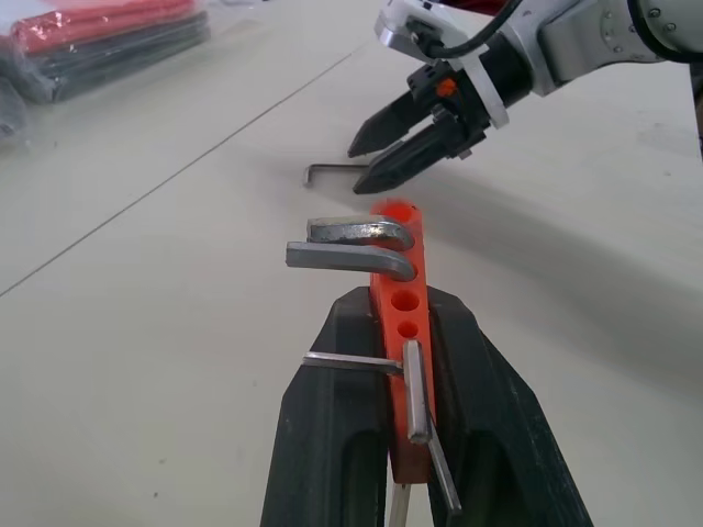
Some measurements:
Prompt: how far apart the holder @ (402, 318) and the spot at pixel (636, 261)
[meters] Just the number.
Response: 0.285

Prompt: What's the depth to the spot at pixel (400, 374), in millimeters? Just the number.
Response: 67

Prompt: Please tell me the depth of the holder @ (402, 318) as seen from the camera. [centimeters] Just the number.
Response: 7.2

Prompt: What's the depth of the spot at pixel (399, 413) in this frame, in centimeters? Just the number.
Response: 6.5

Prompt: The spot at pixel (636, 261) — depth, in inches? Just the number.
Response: 11.4

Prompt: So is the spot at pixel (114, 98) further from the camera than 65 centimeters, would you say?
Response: No.

